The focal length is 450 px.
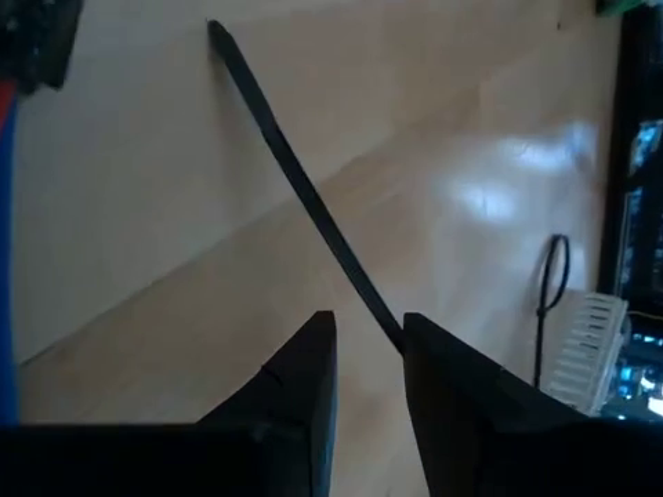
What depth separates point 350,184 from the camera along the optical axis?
0.497 ft

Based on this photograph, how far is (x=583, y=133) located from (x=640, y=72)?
14.4 centimetres

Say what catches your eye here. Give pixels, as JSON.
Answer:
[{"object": "dark connector", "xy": [33, 33]}]

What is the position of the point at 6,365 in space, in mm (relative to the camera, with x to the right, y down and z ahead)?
(-51, 18, 69)

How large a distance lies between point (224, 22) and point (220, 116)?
2.2 cm

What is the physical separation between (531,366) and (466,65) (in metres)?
0.281

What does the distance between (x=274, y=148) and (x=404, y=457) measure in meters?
0.177

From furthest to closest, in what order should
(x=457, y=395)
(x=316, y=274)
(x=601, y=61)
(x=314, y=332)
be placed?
1. (x=601, y=61)
2. (x=316, y=274)
3. (x=314, y=332)
4. (x=457, y=395)

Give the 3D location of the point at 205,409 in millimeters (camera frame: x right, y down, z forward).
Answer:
(-33, 42, 117)

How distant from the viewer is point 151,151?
0.095 meters

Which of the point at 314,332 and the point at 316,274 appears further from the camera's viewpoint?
the point at 316,274

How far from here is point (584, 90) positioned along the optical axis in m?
0.377

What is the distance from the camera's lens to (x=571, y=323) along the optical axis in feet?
1.404

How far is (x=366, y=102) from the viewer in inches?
5.97

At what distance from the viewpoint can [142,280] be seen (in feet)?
0.320

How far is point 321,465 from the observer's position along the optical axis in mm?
75

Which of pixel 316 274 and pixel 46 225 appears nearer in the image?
pixel 46 225

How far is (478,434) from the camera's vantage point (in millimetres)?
61
